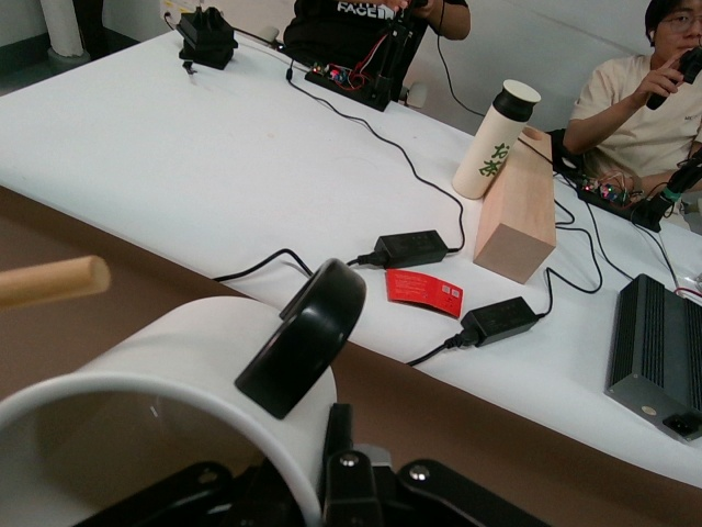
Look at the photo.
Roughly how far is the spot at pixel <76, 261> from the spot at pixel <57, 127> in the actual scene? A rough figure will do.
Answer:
The estimated distance from the spot at pixel <57, 127> to the spot at pixel <76, 261> is 707 mm.
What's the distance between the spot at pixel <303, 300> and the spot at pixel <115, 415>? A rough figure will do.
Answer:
The distance separating the spot at pixel <303, 300> and the spot at pixel <115, 415> is roughly 105 mm.
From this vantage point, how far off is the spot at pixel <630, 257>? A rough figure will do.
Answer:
Seen from the camera, the spot at pixel <630, 257> lies at a depth of 882 mm.
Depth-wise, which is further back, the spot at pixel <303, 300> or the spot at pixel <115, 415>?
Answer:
As for the spot at pixel <303, 300> and the spot at pixel <115, 415>, the farther away is the spot at pixel <115, 415>.
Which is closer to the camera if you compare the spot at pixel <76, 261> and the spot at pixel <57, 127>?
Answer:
Of the two, the spot at pixel <76, 261> and the spot at pixel <57, 127>, the one nearest the camera is the spot at pixel <76, 261>.
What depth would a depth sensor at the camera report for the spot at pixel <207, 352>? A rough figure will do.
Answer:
Along the camera's viewing axis, the spot at pixel <207, 352> is 113 mm out.
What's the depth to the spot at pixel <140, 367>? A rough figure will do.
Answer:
The spot at pixel <140, 367> is at a depth of 99 mm.
